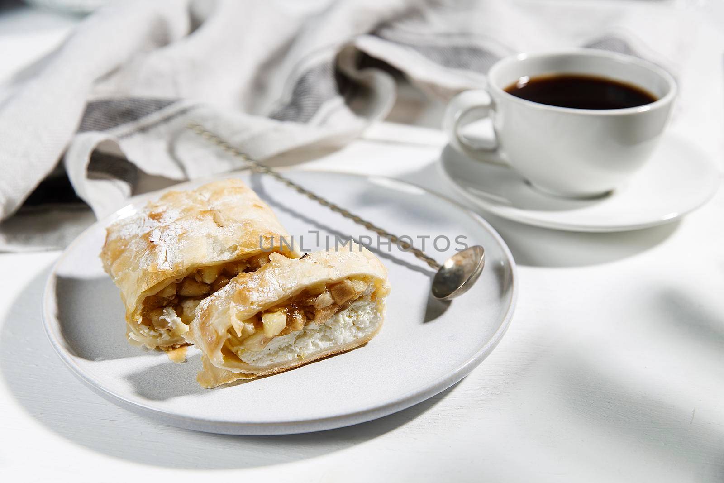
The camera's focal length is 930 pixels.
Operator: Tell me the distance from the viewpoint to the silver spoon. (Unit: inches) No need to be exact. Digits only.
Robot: 17
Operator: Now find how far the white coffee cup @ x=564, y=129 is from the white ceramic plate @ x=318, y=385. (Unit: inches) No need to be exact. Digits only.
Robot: 7
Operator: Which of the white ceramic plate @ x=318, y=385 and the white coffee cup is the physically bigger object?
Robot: white ceramic plate
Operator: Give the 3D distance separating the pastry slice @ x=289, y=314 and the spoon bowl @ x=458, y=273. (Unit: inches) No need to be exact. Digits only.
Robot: 3
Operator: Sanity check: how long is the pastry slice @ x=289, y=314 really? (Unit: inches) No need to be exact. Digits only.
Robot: 3
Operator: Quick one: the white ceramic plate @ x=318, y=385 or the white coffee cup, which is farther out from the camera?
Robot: white coffee cup
